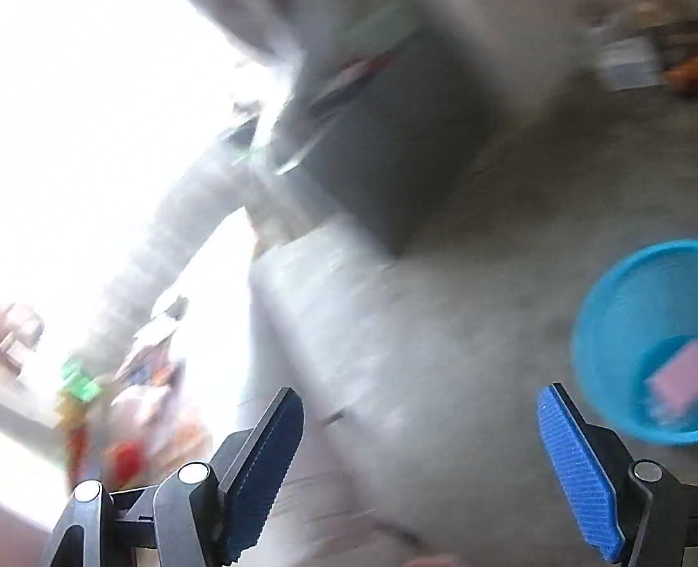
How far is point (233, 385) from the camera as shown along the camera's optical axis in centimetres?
36.0

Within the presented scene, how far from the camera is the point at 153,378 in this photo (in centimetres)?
53.7

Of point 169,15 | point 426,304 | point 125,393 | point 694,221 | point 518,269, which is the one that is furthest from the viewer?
point 169,15

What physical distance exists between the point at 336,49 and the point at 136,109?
4.778ft

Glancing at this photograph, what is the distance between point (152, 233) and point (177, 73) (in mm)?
915

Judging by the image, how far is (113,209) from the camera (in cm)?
195.3

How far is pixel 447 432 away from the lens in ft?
2.278

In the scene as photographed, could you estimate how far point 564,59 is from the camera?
1045mm

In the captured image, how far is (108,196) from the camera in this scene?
192.2 cm

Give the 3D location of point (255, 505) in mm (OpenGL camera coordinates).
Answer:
(-24, -51, -80)

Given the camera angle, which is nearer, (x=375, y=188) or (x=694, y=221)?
(x=694, y=221)

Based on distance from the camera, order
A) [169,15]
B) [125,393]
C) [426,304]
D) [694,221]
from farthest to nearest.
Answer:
[169,15], [426,304], [694,221], [125,393]

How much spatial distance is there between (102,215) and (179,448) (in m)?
2.069

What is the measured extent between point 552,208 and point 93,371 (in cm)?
257.7

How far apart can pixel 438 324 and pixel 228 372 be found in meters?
0.586

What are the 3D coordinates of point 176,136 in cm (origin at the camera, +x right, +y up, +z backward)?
(-101.6, 82.1, -199.6)

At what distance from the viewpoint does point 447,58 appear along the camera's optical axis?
3.435ft

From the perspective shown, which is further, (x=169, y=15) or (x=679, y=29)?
(x=169, y=15)

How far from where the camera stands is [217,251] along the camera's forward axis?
2.171 feet

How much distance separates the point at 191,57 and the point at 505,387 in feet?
7.338

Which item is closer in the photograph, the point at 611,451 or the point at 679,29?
the point at 611,451

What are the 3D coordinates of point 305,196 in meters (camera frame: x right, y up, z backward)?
(-0.127, 0.241, -1.086)

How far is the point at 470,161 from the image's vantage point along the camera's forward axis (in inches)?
45.39
